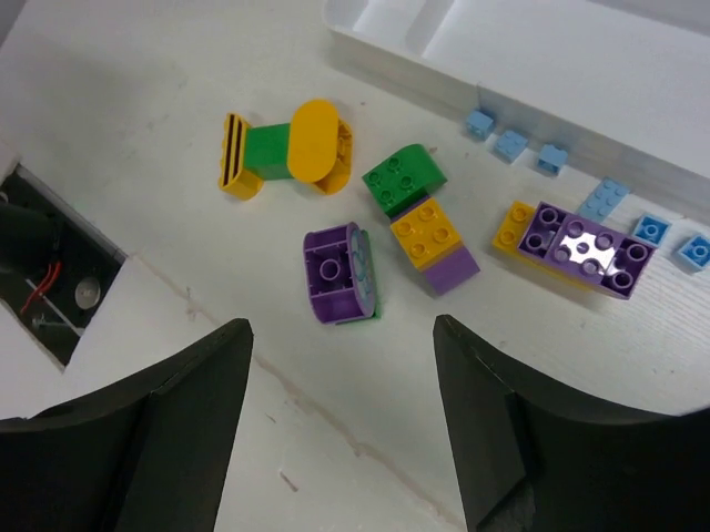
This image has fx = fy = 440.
Question: If this photo were turned upside down, would the purple brick @ column 597, row 255 show up to the left or right of the purple lego @ column 336, row 254?
Answer: left

Question: Is it untrue that the purple brick @ column 597, row 255 is not left of the purple lego @ column 336, row 254?
Answer: no

